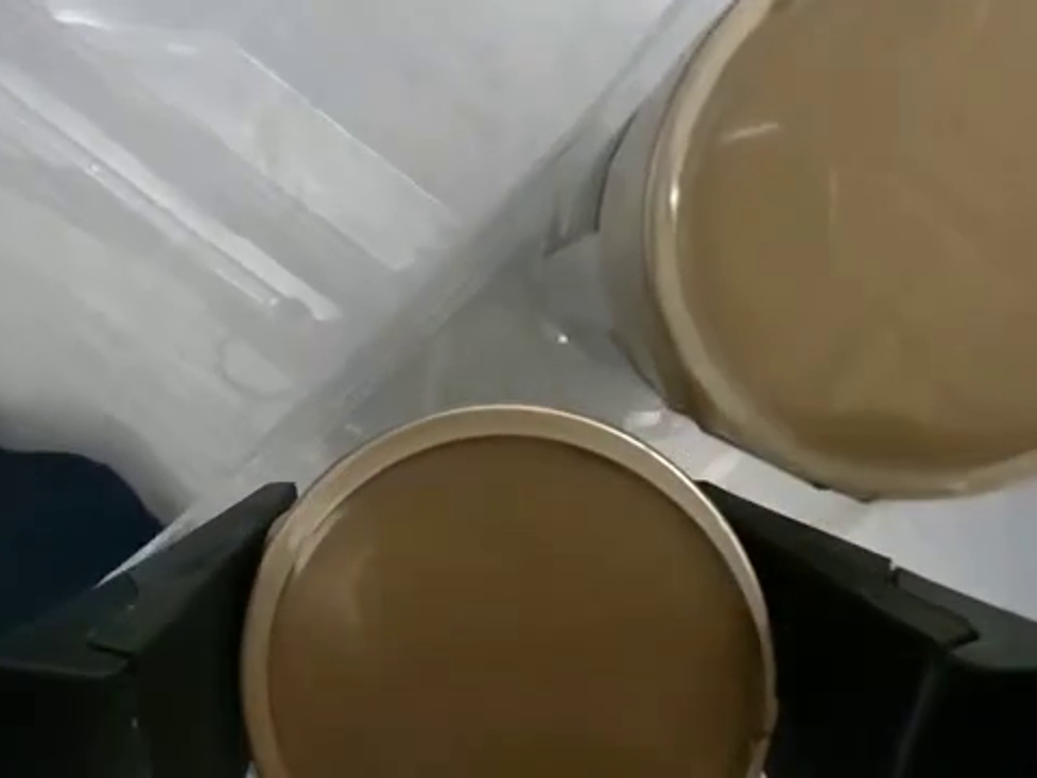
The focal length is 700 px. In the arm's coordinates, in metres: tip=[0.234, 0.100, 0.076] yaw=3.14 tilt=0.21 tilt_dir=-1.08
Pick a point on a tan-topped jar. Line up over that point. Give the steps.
Tan-topped jar: pixel (513, 595)
Spot straight below the gripper: (495, 509)
Offset right in the picture ≈ 0.002 m
Offset up in the picture ≈ -0.002 m
Picture right, in the arm's axes = (cos(yaw), sin(yaw)) = (cos(3.14), sin(3.14)) = (-1.000, 0.002)
Picture up, in the arm's axes = (-sin(yaw), cos(yaw)) = (-0.002, -1.000)
Move = offset right × picture right + offset up × picture up = 0.002 × (-1.000, 0.002) + (-0.002) × (-0.002, -1.000) = (-0.002, 0.002) m
Target = tip + move = (0.234, 0.100) + (-0.002, 0.002) = (0.232, 0.102) m
Distance to move = √((-0.002)² + 0.002²) = 0.003 m
Lined up to begin with (within 0.02 m)? 0.003 < 0.02, so yes
